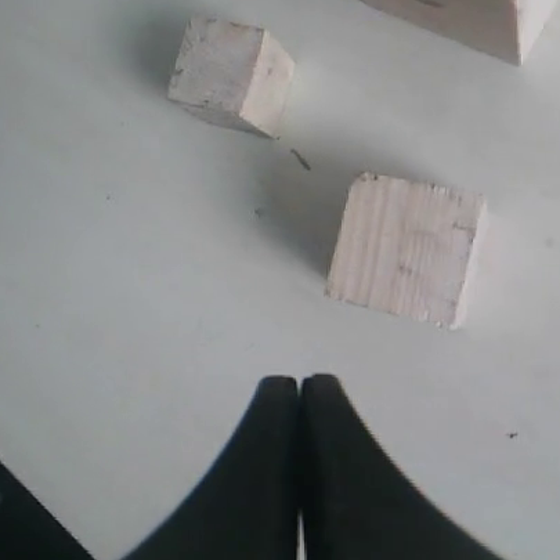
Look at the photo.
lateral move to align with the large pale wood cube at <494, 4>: right by 0.074 m
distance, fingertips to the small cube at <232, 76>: 0.209 m
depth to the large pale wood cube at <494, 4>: 0.247 m
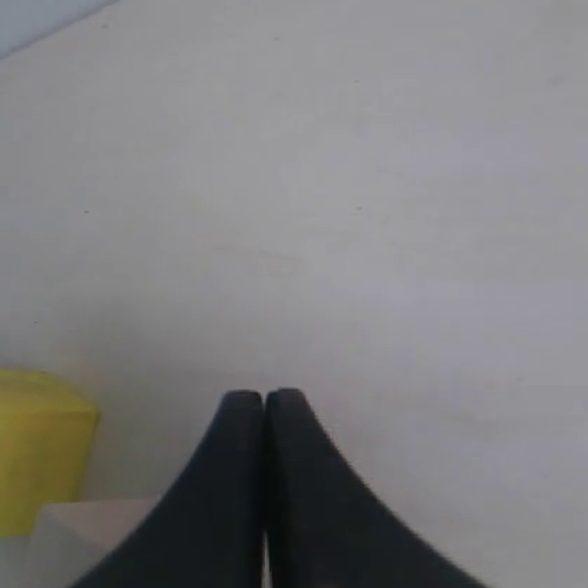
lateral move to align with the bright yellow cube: left by 0.110 m
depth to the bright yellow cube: 0.304 m
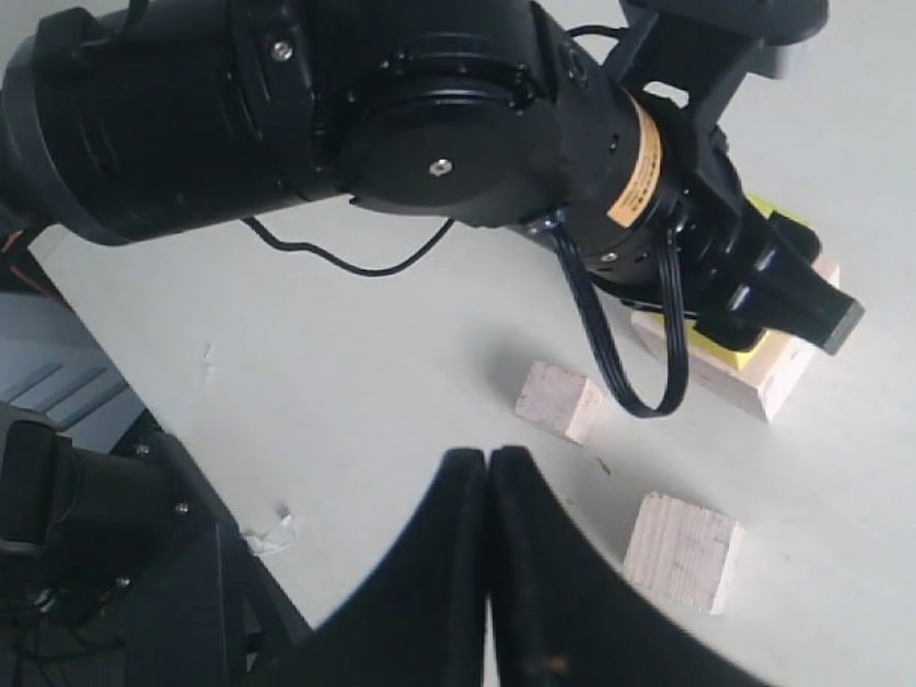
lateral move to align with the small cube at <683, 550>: right by 0.111 m
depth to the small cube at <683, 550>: 0.401 m
